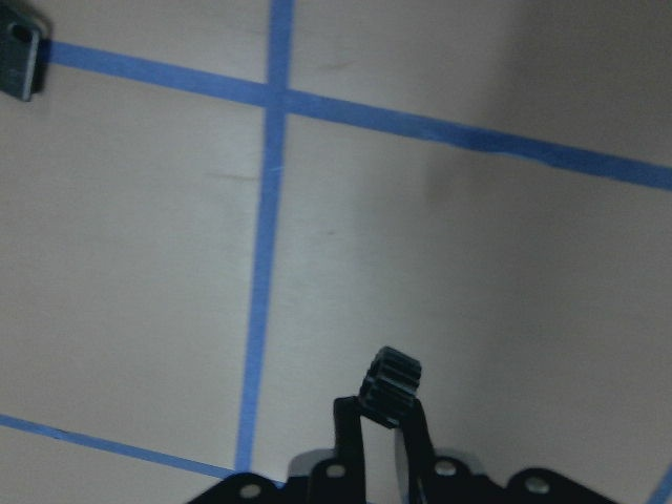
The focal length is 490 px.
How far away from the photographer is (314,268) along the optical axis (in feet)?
0.805

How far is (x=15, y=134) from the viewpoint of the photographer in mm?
234

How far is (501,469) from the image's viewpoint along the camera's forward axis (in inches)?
11.26

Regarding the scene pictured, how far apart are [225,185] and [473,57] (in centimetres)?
12.4

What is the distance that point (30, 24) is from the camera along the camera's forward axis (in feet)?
0.676

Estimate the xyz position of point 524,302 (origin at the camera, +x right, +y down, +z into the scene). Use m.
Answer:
(0.091, 0.024, 0.240)

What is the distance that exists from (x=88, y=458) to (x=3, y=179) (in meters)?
0.191

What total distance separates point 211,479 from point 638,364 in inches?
10.34

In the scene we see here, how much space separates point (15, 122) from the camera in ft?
0.759

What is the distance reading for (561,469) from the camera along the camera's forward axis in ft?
0.921

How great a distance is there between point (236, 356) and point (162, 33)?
0.167 m

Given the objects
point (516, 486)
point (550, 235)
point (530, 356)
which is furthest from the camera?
point (530, 356)

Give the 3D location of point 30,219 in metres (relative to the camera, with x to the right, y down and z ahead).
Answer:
(-0.160, -0.018, 0.252)

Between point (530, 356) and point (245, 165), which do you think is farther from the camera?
point (530, 356)

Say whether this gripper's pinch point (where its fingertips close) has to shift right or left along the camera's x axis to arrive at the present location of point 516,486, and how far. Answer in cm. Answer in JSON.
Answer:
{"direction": "right", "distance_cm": 2.6}

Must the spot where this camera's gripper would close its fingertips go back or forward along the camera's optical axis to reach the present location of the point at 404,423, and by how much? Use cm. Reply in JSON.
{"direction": "back", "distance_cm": 1.9}

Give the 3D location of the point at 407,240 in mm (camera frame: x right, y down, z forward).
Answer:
(33, -6, 234)

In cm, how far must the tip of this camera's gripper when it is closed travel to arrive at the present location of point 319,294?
10.1

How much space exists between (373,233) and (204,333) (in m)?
0.112

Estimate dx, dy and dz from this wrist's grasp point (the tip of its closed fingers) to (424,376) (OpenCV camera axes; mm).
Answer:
(34, 9, 105)

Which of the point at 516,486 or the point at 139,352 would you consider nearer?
the point at 516,486

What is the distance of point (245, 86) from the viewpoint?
0.213 meters

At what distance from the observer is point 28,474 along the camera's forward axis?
0.338m

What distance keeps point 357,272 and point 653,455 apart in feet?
0.644

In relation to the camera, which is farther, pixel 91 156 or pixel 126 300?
pixel 126 300

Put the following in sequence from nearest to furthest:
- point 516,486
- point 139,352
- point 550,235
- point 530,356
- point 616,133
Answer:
point 516,486
point 616,133
point 550,235
point 530,356
point 139,352

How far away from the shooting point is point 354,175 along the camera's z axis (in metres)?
0.224
